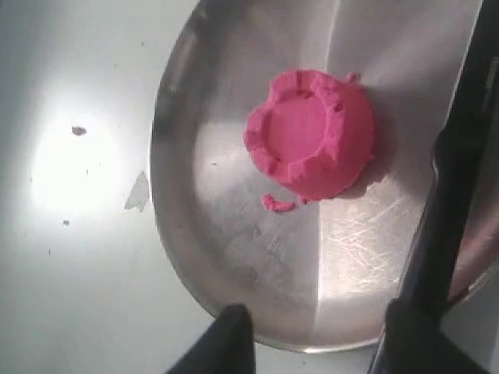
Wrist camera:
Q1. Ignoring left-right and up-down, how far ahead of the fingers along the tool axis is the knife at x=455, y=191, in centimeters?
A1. Roughly 10.0 cm ahead of the tips.

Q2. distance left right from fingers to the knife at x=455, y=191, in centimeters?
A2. 6.6 cm right to line up with the knife at x=455, y=191.

